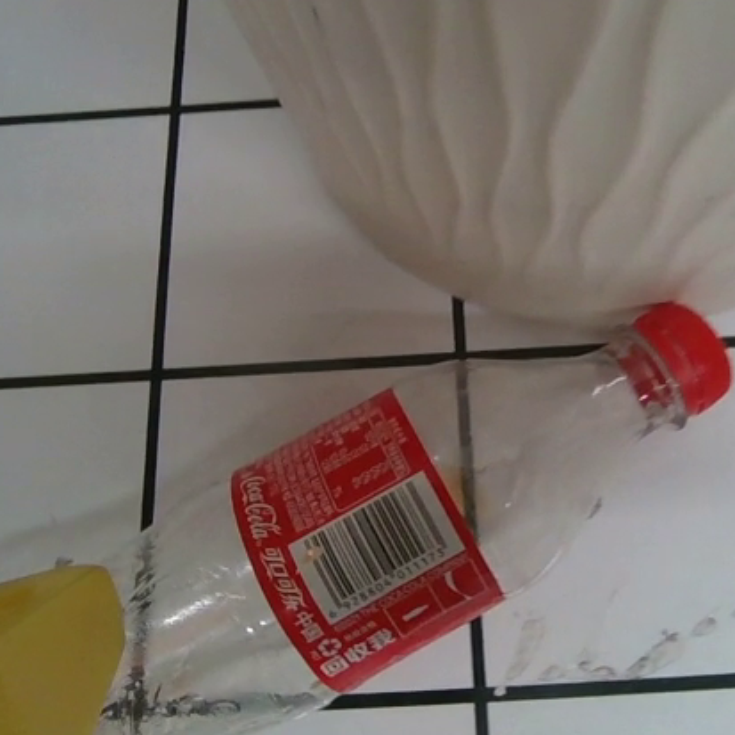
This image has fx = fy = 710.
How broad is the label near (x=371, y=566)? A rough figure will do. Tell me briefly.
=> To grasp the label near (x=371, y=566), the gripper must open about 4 cm.
